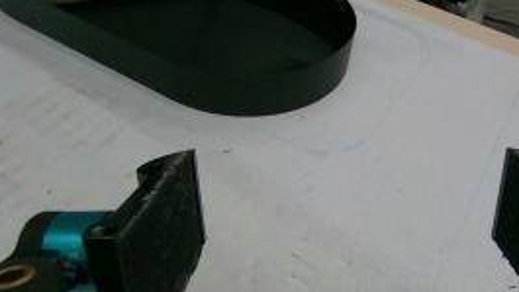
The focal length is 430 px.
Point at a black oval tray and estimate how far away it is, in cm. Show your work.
Location: (235, 48)
Edges: (2, 9), (346, 66)
Size in pixels = √((346 - 2)² + (66 - 9)²) = 349 px
Physical size ≈ 24.4 cm
Depth = focal length × physical size / size in pixels = 430 × 24.4 / 349 = 30.1 cm
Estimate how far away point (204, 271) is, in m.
0.192
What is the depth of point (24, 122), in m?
0.237
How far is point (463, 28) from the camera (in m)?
0.383
